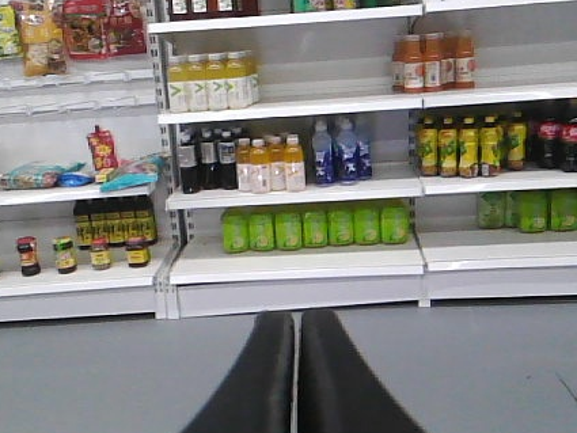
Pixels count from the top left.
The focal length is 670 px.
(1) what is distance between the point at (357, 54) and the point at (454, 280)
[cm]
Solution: Roughly 87.2 cm.
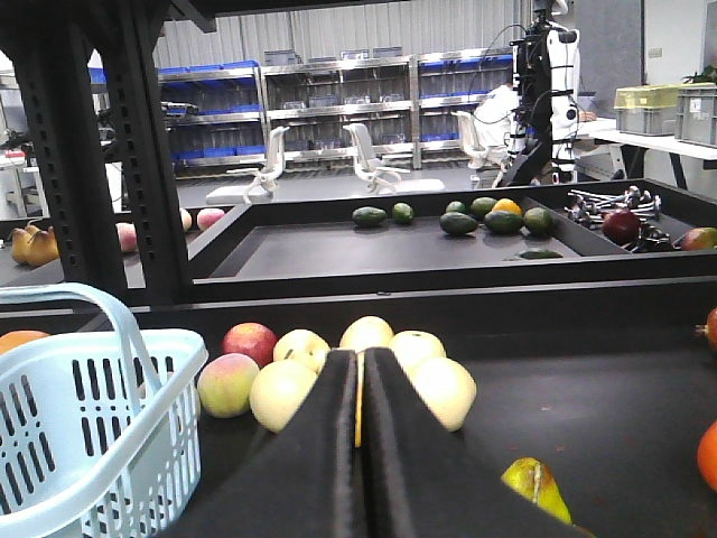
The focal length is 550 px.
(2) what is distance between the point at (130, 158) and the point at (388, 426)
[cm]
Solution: Roughly 83.7 cm.
